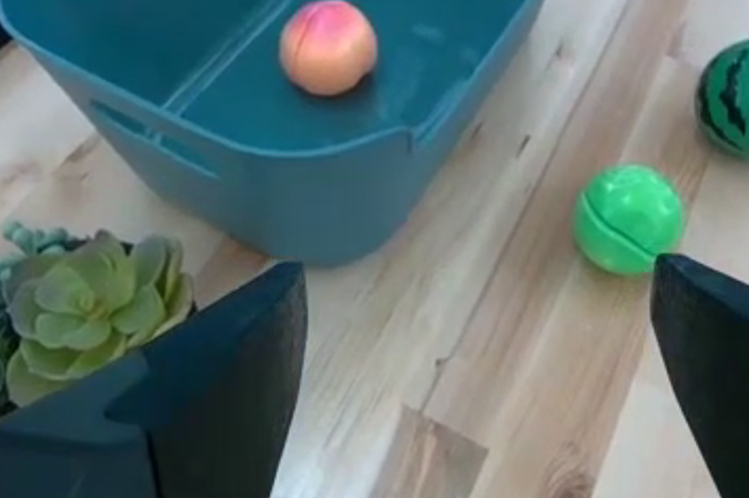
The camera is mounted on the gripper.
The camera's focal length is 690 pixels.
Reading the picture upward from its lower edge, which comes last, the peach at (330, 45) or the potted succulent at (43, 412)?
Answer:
the peach
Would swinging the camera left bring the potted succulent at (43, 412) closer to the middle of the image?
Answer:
yes
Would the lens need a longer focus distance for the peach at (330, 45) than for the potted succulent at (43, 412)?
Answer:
yes
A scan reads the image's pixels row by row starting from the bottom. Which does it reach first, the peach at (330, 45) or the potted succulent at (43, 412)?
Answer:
the potted succulent
